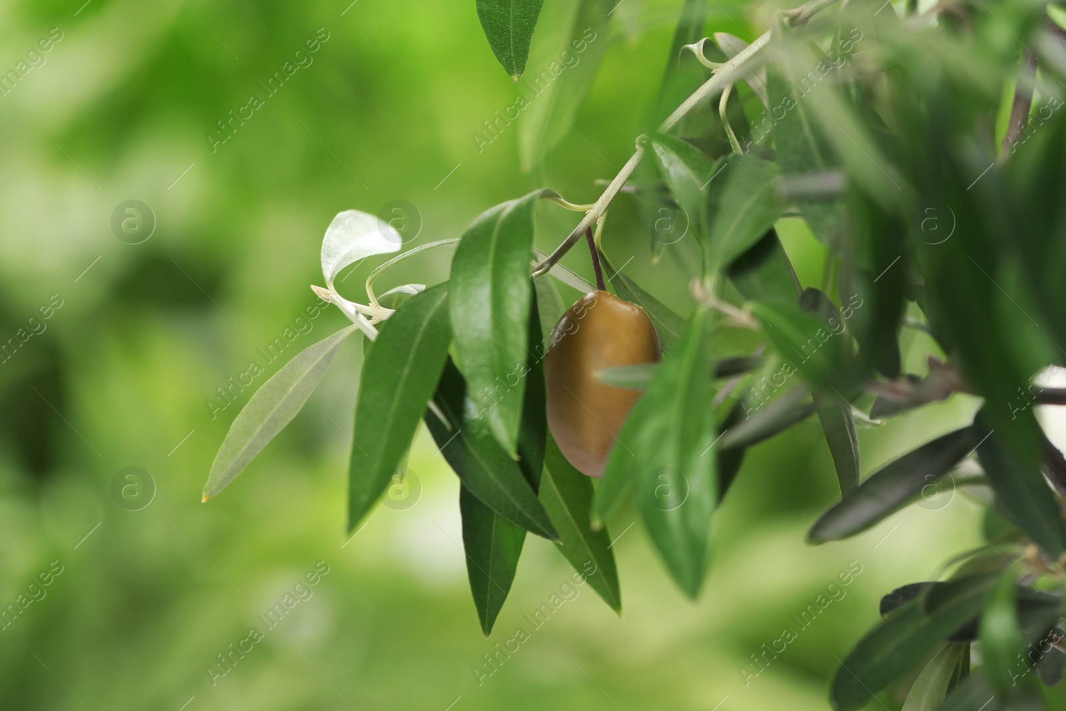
Q: If you measured straight from the dark green leaf @ column 675, row 456 to the surface at column 738, row 221 with a ruler, what would you get?
A: Around 3.3 cm.
Q: If you measured straight from the olive fruit @ column 581, row 366 to the fruit stalk @ column 595, row 259 with a ruler, what would you get?
A: Around 2.0 cm.
Q: If you measured straight from the thin branch @ column 1021, row 101 to the surface at column 492, row 294 with a ruler, what would you get?
A: Around 8.4 cm.
Q: If you measured straight from the surface at column 482, row 288 to the surface at column 415, row 382 with a ruler, what would you get?
A: Around 1.6 cm.
Q: Depth reading at the dark green leaf @ column 675, row 456?
A: Its depth is about 11.9 cm.
